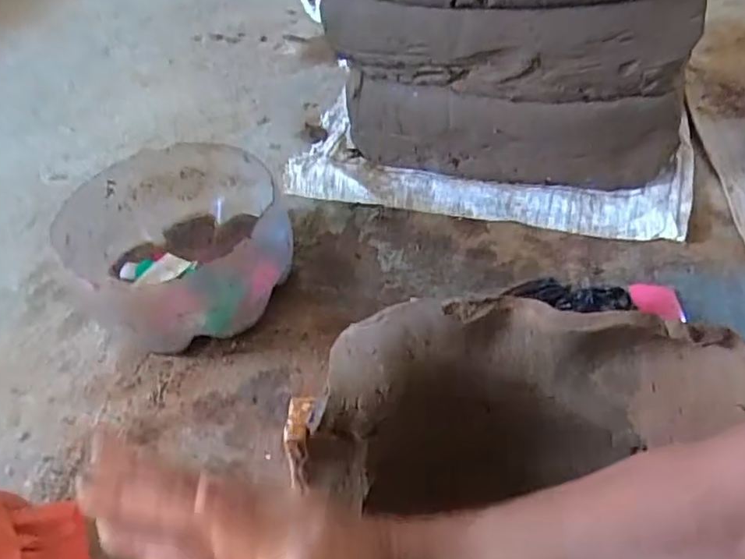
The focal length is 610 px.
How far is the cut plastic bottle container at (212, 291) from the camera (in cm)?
70.6
